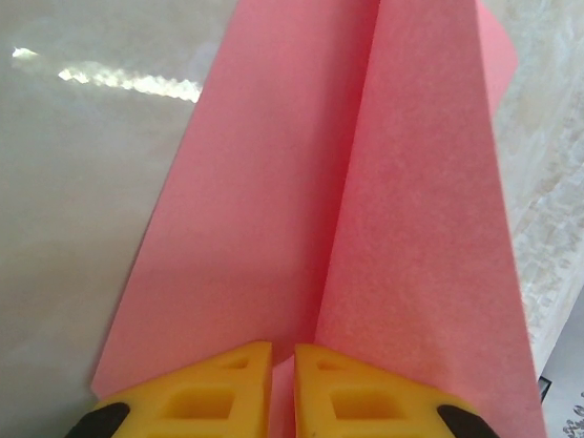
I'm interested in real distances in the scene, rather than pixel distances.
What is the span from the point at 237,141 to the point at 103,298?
3.2 centimetres

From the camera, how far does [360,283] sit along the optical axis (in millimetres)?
84

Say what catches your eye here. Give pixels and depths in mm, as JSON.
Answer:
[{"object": "pink paper plane", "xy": [371, 220], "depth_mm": 83}]

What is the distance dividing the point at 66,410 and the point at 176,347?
0.062ft

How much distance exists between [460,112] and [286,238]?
0.130 feet

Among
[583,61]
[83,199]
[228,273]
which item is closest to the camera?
[83,199]

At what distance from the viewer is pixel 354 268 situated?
85mm

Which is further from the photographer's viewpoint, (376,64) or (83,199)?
(376,64)

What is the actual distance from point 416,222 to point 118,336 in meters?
0.054

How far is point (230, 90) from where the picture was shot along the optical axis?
0.206ft

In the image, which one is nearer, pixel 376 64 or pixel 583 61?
pixel 376 64

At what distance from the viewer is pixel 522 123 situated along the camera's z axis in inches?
5.94

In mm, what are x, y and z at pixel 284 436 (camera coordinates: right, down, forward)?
(-2, 52, 100)

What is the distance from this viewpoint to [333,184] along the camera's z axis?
0.288 feet

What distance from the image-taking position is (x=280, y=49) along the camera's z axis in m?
0.066

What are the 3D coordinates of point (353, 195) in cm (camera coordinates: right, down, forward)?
(1.3, -0.5, 8.7)

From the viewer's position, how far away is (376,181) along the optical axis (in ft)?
0.269

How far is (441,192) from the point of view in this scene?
7.3 centimetres
